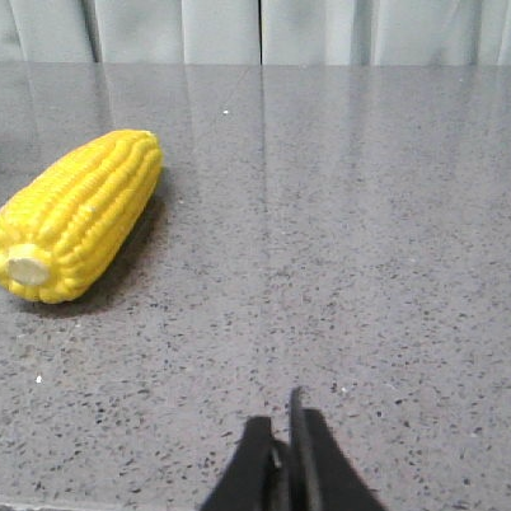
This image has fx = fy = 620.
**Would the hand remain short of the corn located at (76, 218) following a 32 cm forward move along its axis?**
no

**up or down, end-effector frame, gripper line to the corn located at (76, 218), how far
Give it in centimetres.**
up 0.5 cm

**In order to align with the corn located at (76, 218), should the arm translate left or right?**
left

